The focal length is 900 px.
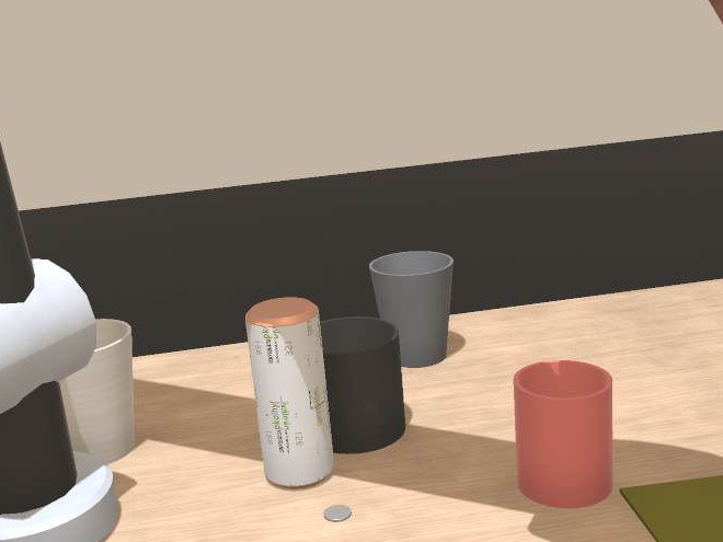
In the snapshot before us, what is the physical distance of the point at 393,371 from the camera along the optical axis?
71.0 centimetres

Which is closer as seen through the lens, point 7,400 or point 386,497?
point 7,400

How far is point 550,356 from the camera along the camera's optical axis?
863 millimetres

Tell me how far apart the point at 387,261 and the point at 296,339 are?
0.277 meters

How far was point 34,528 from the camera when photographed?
57.8 centimetres

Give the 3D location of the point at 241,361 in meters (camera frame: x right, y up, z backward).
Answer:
(-0.121, -0.092, -0.912)

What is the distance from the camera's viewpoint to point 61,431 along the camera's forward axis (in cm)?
61.0

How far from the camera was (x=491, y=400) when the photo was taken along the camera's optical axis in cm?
78.3

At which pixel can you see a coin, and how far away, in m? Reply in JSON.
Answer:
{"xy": [337, 512], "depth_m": 0.626}

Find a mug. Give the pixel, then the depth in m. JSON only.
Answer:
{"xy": [363, 383], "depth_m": 0.694}

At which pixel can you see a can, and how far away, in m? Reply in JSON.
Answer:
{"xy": [290, 391], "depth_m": 0.639}

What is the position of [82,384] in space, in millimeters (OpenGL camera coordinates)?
(-215, -88, -692)

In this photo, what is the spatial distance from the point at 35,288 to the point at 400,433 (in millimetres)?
307

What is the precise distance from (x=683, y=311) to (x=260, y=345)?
20.22 inches

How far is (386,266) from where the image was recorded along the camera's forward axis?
89.0cm

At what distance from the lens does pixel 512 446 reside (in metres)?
0.702

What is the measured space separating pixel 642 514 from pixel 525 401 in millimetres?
104

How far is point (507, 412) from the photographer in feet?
2.487
